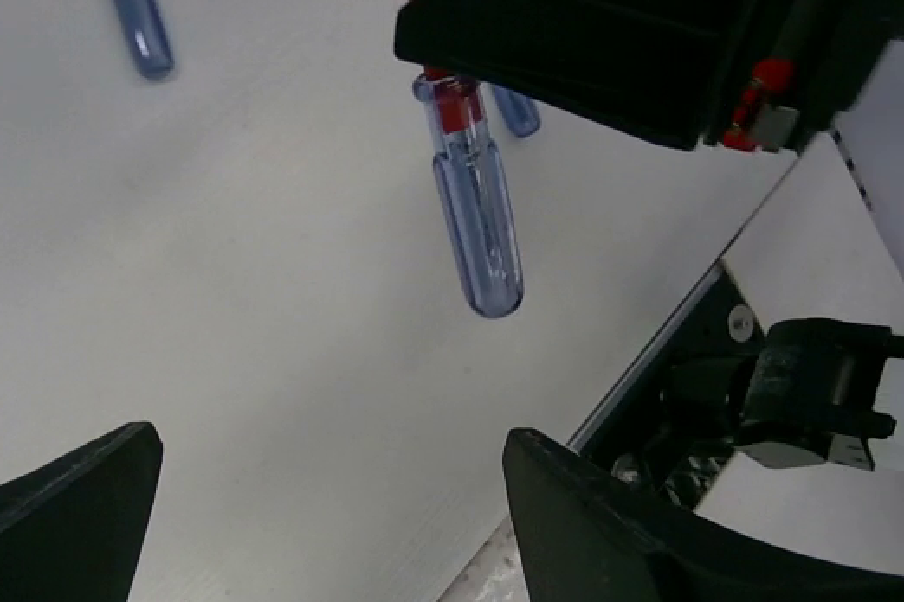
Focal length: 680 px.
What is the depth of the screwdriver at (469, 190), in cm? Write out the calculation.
Actual size ≈ 2.1 cm
Endpoints: (439, 198), (505, 182)
Size in pixels = √((505 - 439)² + (198 - 182)²) = 68 px
Distance = focal length × actual size / size in pixels = 680 × 2.1 / 68 = 21.0 cm
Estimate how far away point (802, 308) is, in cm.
56.4
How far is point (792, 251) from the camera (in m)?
0.56
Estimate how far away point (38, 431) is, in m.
0.32
